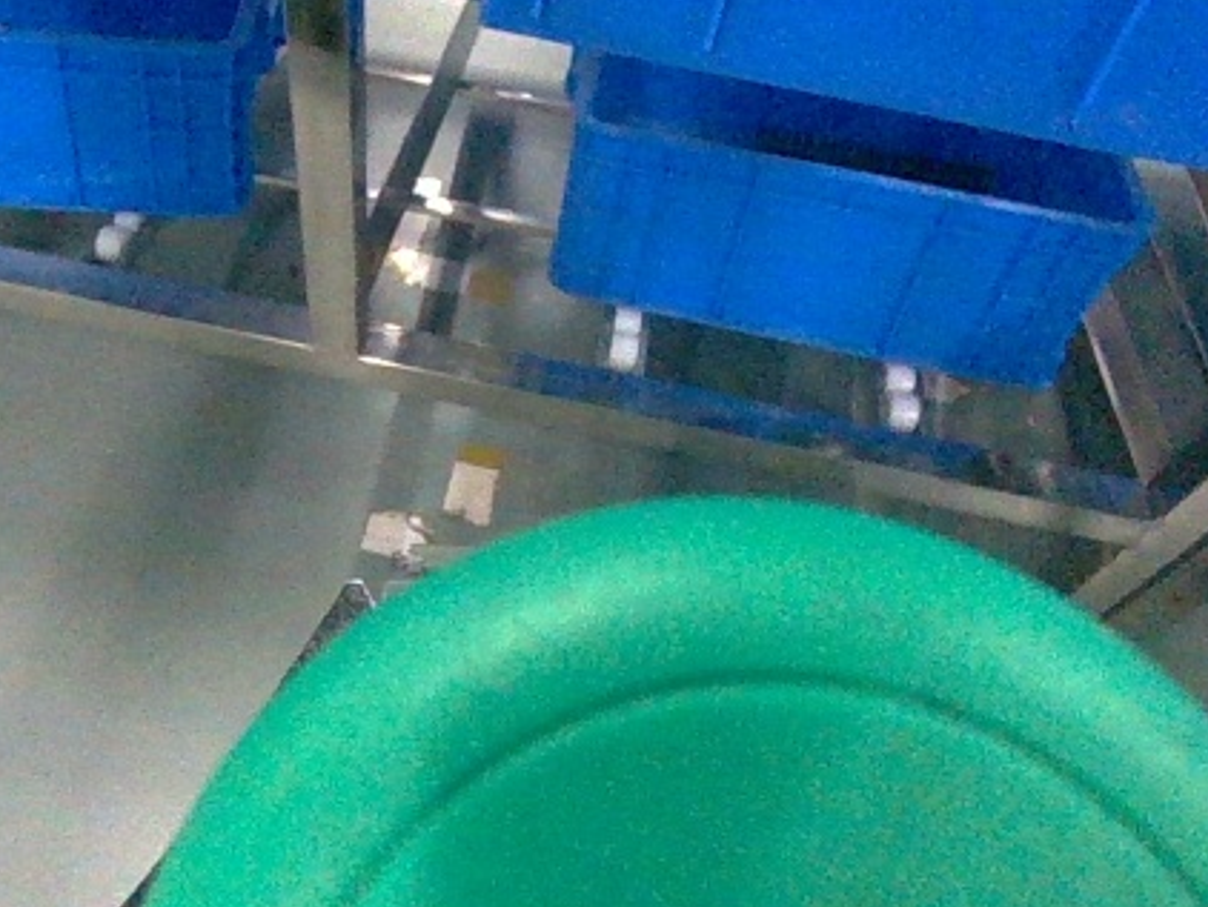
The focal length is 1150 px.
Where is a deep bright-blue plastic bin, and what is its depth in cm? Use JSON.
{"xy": [771, 213], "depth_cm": 86.1}
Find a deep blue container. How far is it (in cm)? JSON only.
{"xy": [70, 64], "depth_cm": 87.7}
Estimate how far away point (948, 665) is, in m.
0.084
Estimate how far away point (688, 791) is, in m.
0.085
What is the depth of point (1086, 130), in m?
0.423
